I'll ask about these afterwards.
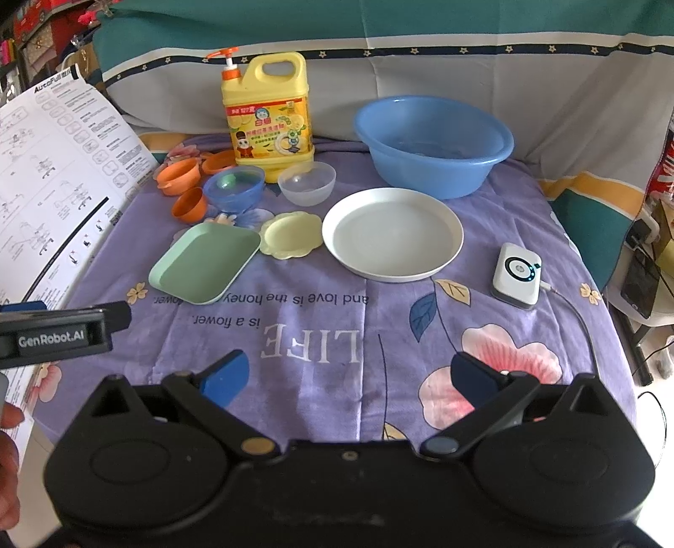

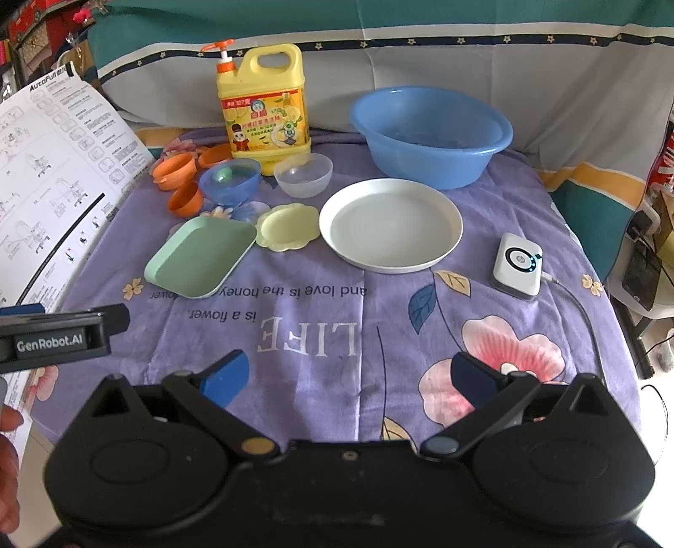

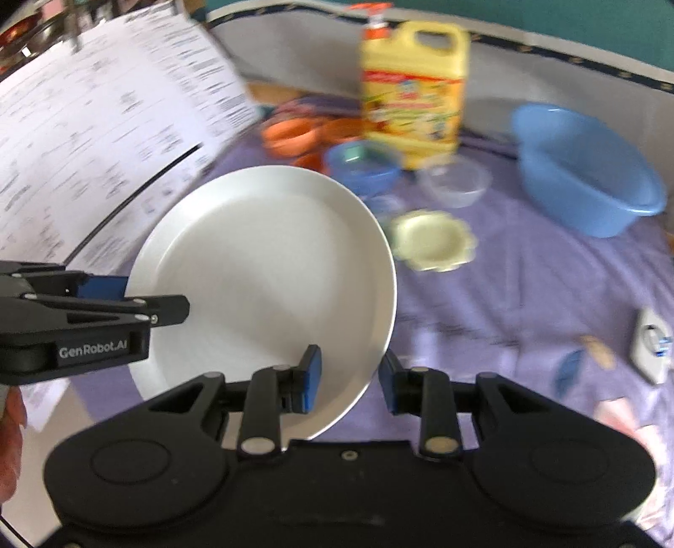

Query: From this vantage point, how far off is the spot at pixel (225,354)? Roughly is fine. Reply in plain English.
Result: Estimated at 17 cm.
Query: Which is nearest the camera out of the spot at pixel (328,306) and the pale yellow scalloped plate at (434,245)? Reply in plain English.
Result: It looks like the spot at pixel (328,306) is nearer.
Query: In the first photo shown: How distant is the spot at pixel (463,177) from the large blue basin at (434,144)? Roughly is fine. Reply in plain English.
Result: It's about 21 cm.
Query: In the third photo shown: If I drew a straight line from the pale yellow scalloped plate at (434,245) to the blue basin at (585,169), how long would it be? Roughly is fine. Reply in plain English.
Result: Around 38 cm, point to point.
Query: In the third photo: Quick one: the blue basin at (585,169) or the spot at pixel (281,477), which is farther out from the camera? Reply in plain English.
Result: The blue basin at (585,169) is more distant.
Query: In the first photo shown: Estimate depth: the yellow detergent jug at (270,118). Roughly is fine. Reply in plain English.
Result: Estimated at 47 cm.
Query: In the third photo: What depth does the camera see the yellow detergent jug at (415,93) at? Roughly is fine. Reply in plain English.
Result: Approximately 38 cm.
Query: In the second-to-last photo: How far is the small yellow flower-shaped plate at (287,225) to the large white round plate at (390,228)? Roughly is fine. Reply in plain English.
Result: Somewhere around 14 cm.
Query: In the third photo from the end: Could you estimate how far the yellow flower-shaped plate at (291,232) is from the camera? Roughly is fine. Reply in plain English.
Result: About 44 cm.
